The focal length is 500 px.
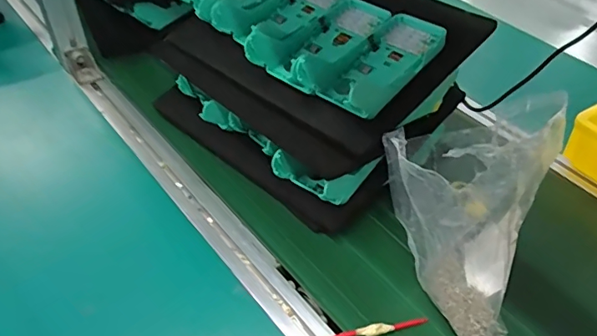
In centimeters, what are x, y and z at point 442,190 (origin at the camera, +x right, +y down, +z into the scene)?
(12.3, 1.9, 41.3)

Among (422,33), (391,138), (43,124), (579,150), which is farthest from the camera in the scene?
(43,124)

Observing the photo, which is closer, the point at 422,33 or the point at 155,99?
the point at 422,33

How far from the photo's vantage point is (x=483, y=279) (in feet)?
1.676

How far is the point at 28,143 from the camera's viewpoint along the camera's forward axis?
922 mm

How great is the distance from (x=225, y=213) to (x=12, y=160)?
53.0 cm

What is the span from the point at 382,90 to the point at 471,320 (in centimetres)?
25.5

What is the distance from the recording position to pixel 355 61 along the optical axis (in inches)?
22.89

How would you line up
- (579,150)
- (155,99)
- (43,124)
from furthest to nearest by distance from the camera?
(43,124) > (155,99) > (579,150)

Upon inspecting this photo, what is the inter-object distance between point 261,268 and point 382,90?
23.7 centimetres

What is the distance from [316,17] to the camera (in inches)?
25.07

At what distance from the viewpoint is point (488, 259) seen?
521mm

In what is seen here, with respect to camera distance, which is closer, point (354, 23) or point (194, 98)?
point (354, 23)

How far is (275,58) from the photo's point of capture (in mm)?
601

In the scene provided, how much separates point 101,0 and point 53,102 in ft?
0.723

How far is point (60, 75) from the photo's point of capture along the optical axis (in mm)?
835

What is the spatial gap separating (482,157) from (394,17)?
281 millimetres

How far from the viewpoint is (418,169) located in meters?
0.426

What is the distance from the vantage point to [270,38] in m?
0.593

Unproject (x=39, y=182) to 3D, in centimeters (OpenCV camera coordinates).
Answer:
(-47.3, 3.1, 98.7)

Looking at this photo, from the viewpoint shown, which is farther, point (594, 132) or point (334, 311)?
point (334, 311)

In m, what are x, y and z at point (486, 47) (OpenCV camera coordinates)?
(0.528, -0.336, 1.373)

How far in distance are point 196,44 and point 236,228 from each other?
0.878 ft
